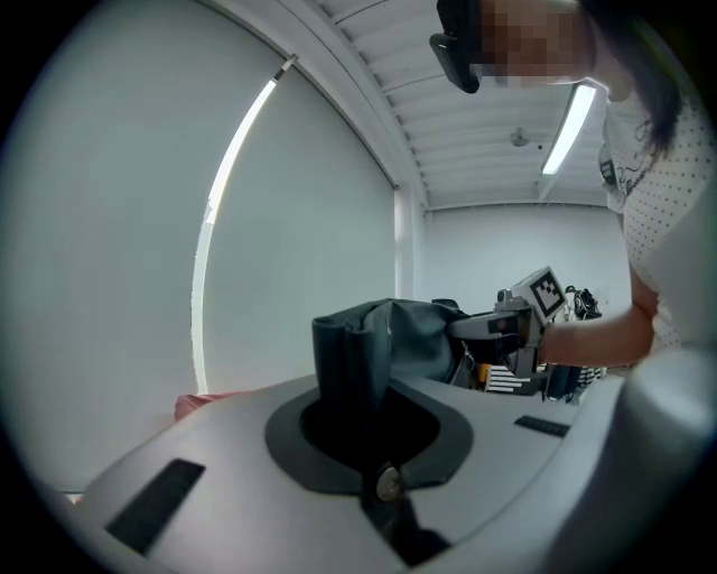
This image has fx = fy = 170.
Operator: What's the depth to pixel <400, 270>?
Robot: 1873mm
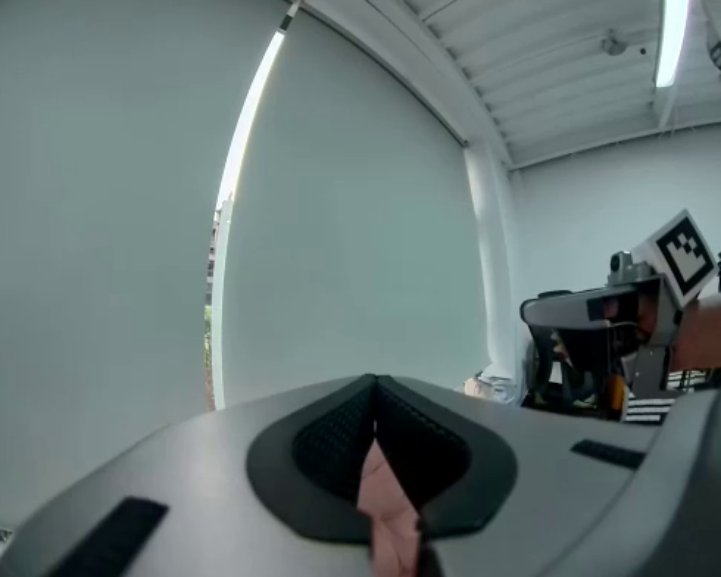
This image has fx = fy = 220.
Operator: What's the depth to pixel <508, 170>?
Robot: 2158mm
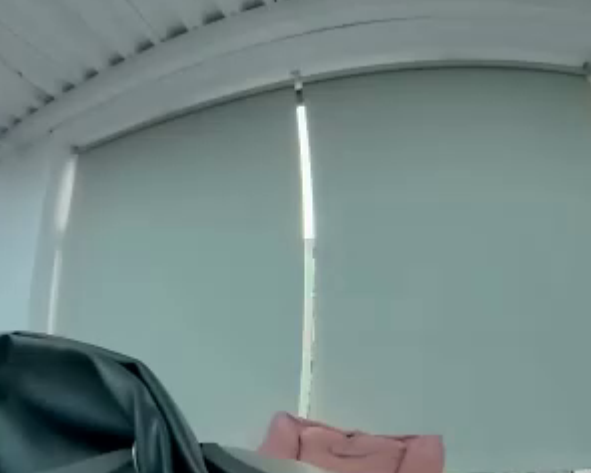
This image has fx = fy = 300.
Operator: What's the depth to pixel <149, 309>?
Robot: 1397mm
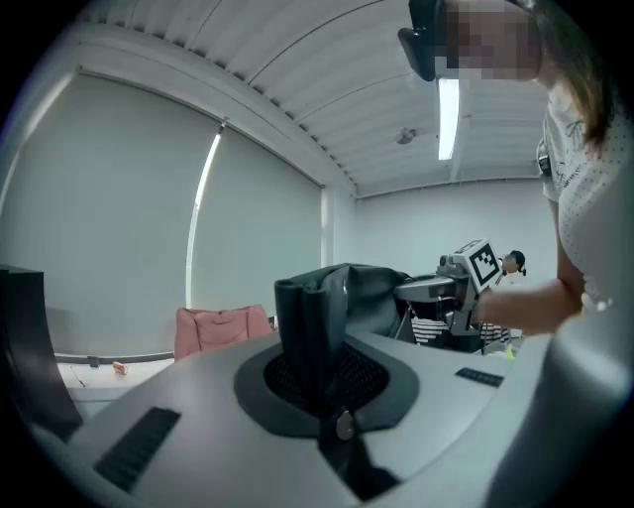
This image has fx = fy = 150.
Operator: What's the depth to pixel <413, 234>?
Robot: 2513mm
